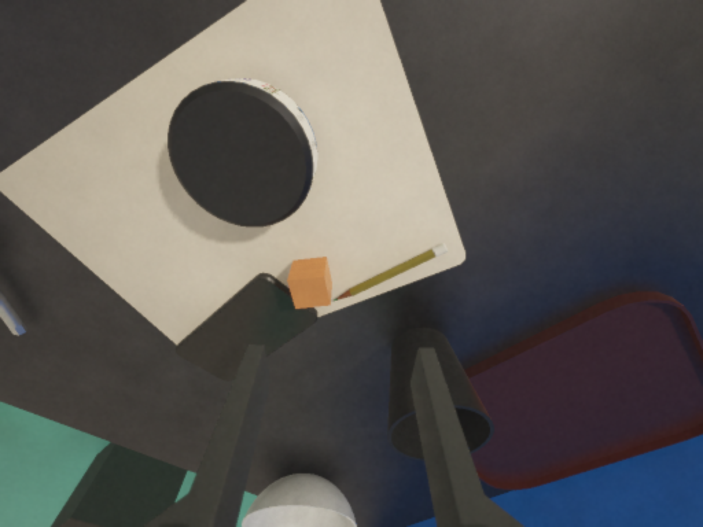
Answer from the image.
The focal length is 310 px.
Query: What's the camera depth reading for the cup seen at (457, 387) (cm)? Roughly is fine. Digits only.
Result: 24
Query: What's the camera depth reading for the phone seen at (245, 325) (cm)? Roughly is fine. Digits only.
Result: 29
Query: What's the camera depth reading for point (405, 401) (cm)? Roughly is fine. Digits only.
Result: 24
Query: What's the camera depth reading for the tray seen at (591, 391) (cm)? Roughly is fine. Digits only.
Result: 35
Query: What's the camera depth reading for the bowl seen at (300, 494) (cm)? Roughly is fine. Digits only.
Result: 41
